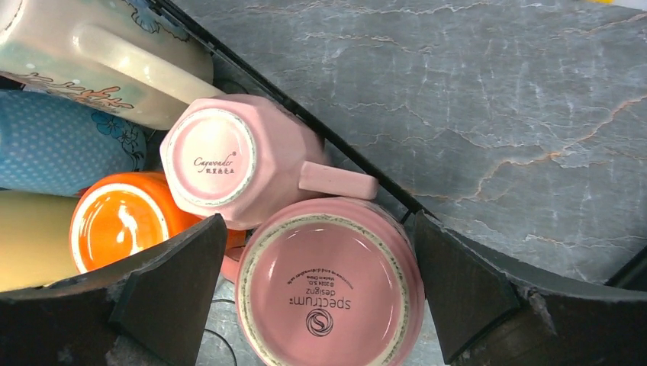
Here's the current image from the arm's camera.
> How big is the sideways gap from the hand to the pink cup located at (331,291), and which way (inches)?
right: 0.2
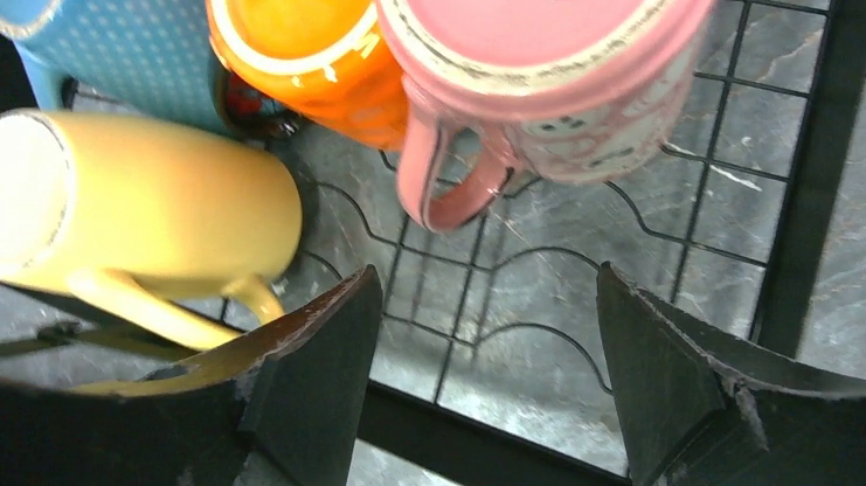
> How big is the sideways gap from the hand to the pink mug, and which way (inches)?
right: 0.5
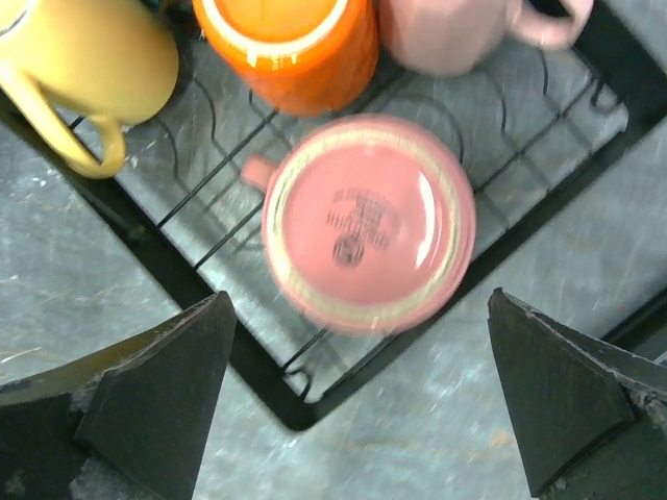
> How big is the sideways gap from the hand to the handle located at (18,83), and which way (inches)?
left: 6.4
